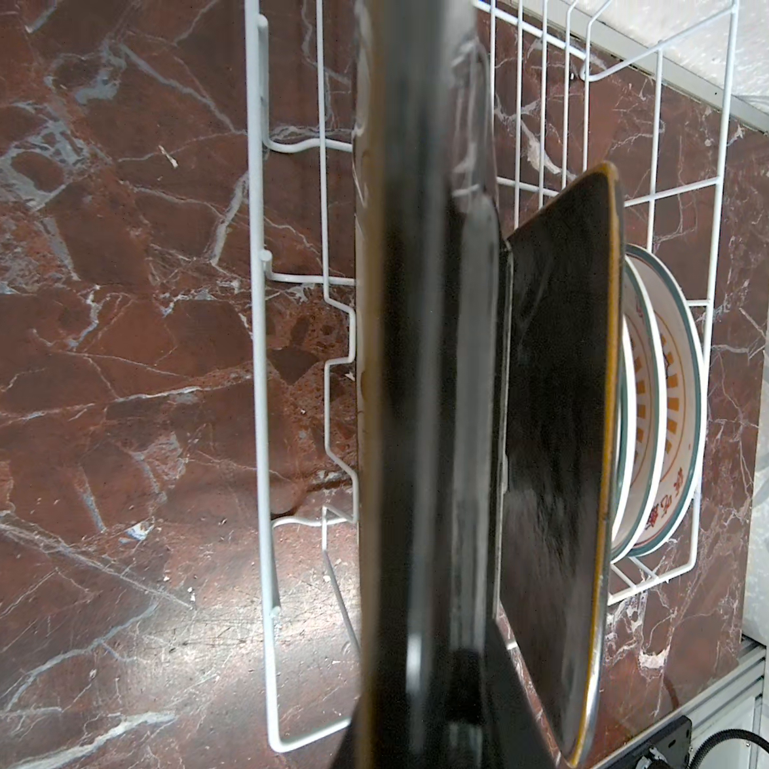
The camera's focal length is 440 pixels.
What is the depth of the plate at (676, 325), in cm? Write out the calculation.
Physical size: about 13.9 cm
Edge pixels: (665, 267), (668, 538)
Apparent size = sqrt((668 - 665)^2 + (538 - 267)^2) = 271 px
Depth = focal length * physical size / apparent size = 440 * 13.9 / 271 = 22.6 cm
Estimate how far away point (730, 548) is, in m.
0.624
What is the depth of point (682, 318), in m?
0.227
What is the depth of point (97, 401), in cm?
24.3
